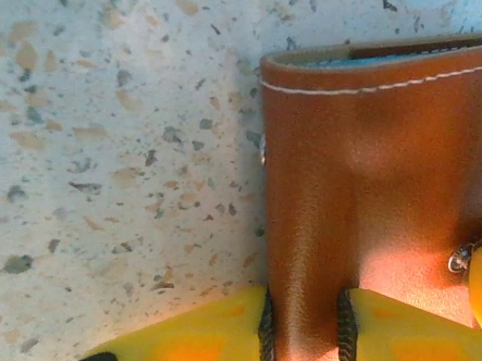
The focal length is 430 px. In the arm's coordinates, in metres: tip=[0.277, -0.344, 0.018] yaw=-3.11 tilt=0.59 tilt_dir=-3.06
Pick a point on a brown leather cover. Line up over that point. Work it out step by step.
Brown leather cover: at (400, 160)
Going straight down, the gripper lands at: (308, 310)
Offset right in the picture ≈ 0.013 m
Offset up in the picture ≈ 0.038 m
Picture right, in the arm's axes = (cos(yaw), sin(yaw)) = (cos(-3.11), sin(-3.11)) = (-1.000, -0.032)
Picture up, in the arm's axes = (-sin(yaw), cos(yaw)) = (0.032, -1.000)
Move = offset right × picture right + offset up × picture up = 0.013 × (-1.000, -0.032) + 0.038 × (0.032, -1.000) = (-0.012, -0.038) m
Goal = tip + move = (0.277, -0.344) + (-0.012, -0.038) = (0.265, -0.382) m
Distance to move = √((-0.012)² + (-0.038)²) = 0.040 m
Lined up before the move (within 0.02 m)? 0.040 ≥ 0.02, so no
